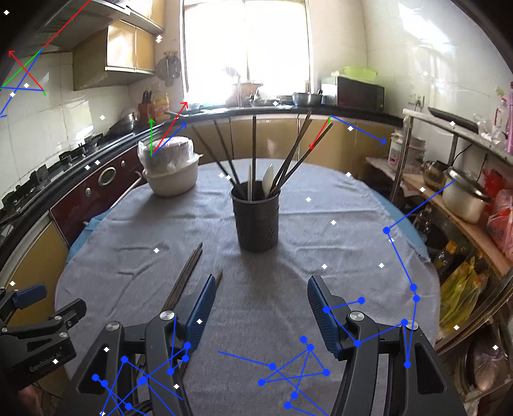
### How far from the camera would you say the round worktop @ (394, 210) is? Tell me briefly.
42.3 cm, roughly.

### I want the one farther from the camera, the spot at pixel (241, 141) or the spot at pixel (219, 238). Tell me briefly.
The spot at pixel (241, 141) is farther.

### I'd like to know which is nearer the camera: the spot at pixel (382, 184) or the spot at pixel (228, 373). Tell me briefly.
The spot at pixel (228, 373) is nearer the lens.

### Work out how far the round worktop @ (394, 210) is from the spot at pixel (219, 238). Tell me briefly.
Roughly 43.1 cm.

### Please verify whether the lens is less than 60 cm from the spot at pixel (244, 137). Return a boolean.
False

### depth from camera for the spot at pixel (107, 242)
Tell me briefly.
Around 37.7 cm.

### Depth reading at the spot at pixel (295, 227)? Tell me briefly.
Maybe 39.2 cm.

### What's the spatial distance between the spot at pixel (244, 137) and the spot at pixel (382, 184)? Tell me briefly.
roughly 109.5 cm

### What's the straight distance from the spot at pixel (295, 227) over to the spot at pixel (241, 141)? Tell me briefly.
Best guess: 94.1 cm.

